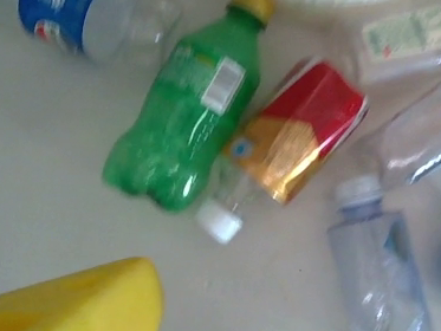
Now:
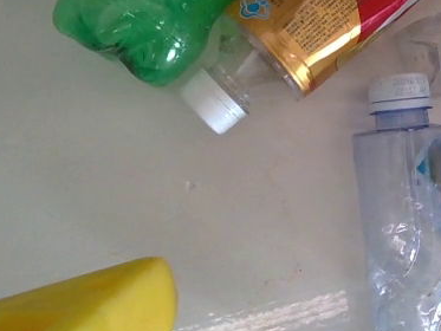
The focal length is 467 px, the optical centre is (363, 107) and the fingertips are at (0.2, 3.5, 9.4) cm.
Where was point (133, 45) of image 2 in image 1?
[159, 187]
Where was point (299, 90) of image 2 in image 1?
[280, 202]
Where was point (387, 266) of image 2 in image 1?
[364, 328]
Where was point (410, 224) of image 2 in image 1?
[376, 291]
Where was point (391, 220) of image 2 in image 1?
[363, 290]
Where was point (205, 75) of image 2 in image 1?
[211, 201]
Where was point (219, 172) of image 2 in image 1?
[228, 271]
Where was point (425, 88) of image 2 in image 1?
[374, 186]
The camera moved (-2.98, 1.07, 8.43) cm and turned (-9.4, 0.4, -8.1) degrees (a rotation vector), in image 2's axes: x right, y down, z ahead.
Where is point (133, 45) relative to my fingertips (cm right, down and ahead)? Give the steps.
Match in image 1: (159, 187)
Lens distortion: small
Without the rotation = (159, 187) rotated by (9.4, -0.4, 8.1) degrees = (153, 81)
Disparity in y = 81 - 45 = 36 px
Pixels from centre = 81 - 107 = -26 px
Depth = (focal length * move down - pixels from centre * move ahead) / disparity = (467 * 1.07 - (-26) * 8.43) / 36 = (499.69 - (-219.18)) / 36 = 718.87 / 36 = 20.0 cm
Right of the camera ≈ -10.0 cm
Down from the camera ≈ -2.7 cm
From the fingertips = (right, down, depth) - fingertips = (-10.0, -2.7, 20.0) - (0.2, 3.5, 9.4) = (-10.2, -6.2, 10.6) cm
Between the fingers? no
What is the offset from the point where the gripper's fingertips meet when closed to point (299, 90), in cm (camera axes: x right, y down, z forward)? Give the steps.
Match in image 1: (280, 202)
Lens distortion: small
Without the rotation = (280, 202) rotated by (9.4, -0.4, 8.1) degrees = (271, 112)
Disparity in x = 271 - 299 = -28 px
Pixels from centre = 271 - 363 = -92 px
Depth = (focal length * move right - pixels from centre * move ahead) / disparity = (467 * (-2.98) - (-92) * 8.43) / (-28) = (-1391.66 - (-775.56)) / (-28) = -616.1 / (-28) = 22.0 cm
Right of the camera = (x - centre x) * depth / focal length = (299 - 363) * 22.0 / 467 = -3.0 cm
Down from the camera = (y - centre y) * depth / focal length = (90 - 107) * 22.0 / 467 = -0.8 cm
From the fingertips = (right, down, depth) - fingertips = (-3.0, -0.8, 22.0) - (0.2, 3.5, 9.4) = (-3.2, -4.3, 12.6) cm
Between the fingers? no
